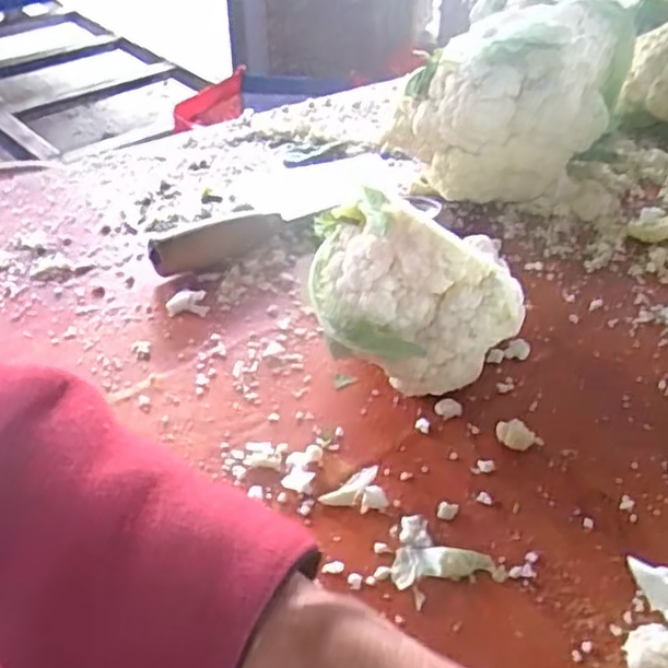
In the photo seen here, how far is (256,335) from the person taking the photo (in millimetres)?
475

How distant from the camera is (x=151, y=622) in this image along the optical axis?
22.5cm

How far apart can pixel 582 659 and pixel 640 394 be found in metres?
0.17

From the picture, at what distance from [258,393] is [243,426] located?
0.087ft

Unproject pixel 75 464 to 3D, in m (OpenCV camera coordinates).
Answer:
(-0.081, 0.041, 0.241)

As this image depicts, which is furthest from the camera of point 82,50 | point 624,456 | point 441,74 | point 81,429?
point 82,50

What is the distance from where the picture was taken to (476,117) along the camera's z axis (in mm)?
505

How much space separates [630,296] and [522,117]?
142 mm

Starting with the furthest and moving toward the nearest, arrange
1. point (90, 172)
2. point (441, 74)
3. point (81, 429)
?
point (90, 172) → point (441, 74) → point (81, 429)

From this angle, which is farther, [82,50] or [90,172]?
[82,50]

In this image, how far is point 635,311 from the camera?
0.49 metres

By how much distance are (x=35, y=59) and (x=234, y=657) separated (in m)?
1.67

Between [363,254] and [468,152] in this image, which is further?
[468,152]

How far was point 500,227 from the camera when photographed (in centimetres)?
57.5

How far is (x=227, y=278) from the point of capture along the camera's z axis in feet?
1.70

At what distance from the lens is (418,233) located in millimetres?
339

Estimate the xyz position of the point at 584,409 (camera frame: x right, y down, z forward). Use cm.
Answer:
(14.1, 4.2, 42.2)

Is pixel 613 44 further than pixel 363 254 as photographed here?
Yes

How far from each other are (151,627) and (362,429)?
0.20m

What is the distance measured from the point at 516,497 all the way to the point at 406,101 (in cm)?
31.8

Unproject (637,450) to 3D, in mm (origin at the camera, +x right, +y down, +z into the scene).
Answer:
(160, 62, 396)

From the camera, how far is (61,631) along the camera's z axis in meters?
0.23

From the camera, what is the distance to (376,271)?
362 mm
